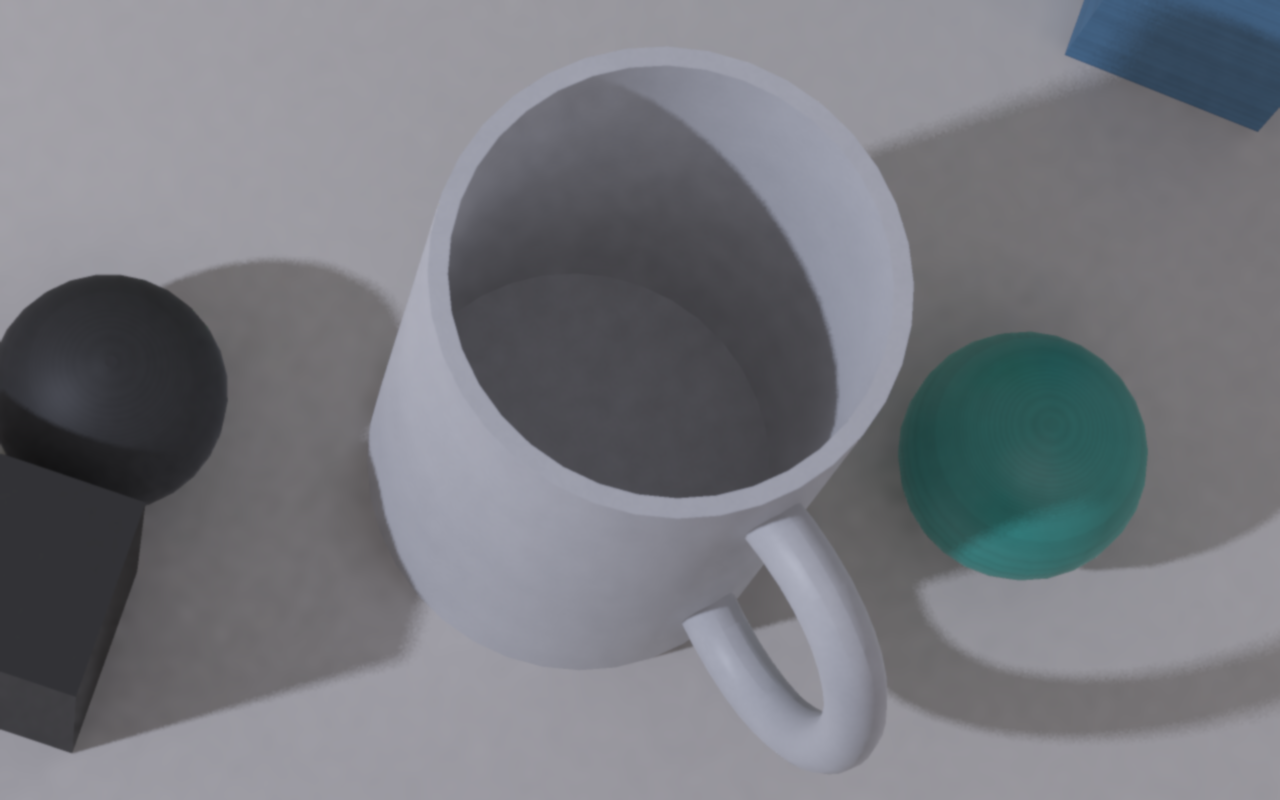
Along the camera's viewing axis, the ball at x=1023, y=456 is 710mm out.
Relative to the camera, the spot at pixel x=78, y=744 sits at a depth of 718mm.
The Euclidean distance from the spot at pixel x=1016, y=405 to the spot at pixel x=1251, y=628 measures 72mm.
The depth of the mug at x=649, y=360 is 745mm.
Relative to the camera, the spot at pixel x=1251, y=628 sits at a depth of 752mm.
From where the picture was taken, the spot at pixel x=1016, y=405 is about 712mm away.
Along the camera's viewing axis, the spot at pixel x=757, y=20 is 769mm out.
